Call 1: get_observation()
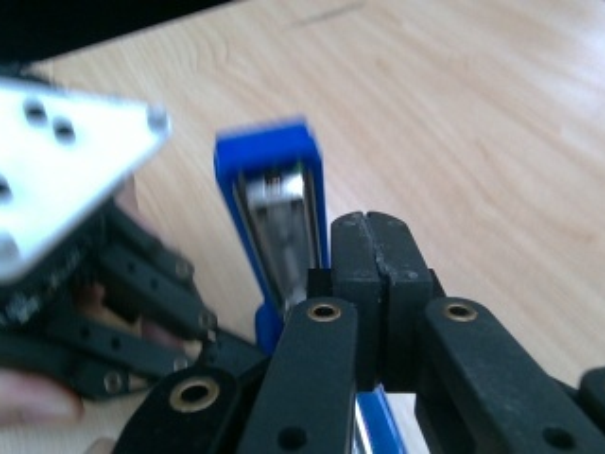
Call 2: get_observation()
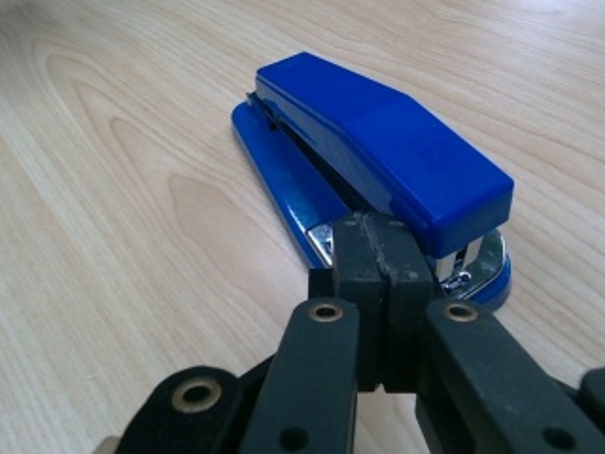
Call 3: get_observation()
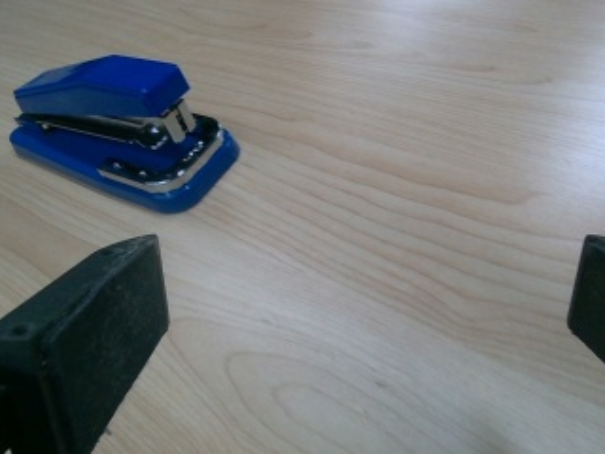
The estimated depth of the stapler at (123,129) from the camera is 0.204 meters.
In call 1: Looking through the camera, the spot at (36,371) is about 0.133 meters away.
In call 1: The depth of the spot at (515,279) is 0.216 meters.
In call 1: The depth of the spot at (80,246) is 0.148 meters.
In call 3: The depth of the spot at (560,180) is 0.180 meters.
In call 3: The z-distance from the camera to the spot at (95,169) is 0.215 meters.
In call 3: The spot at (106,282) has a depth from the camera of 0.073 meters.
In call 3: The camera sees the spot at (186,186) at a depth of 0.200 meters.
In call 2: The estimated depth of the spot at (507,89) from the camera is 0.190 meters.
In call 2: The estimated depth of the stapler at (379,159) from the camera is 0.095 meters.
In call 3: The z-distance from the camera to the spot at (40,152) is 0.235 meters.
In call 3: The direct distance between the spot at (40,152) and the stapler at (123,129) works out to 0.065 meters.
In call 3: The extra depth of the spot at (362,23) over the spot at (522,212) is 0.134 meters.
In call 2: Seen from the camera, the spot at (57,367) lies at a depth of 0.139 meters.
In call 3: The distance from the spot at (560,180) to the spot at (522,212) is 0.029 meters.
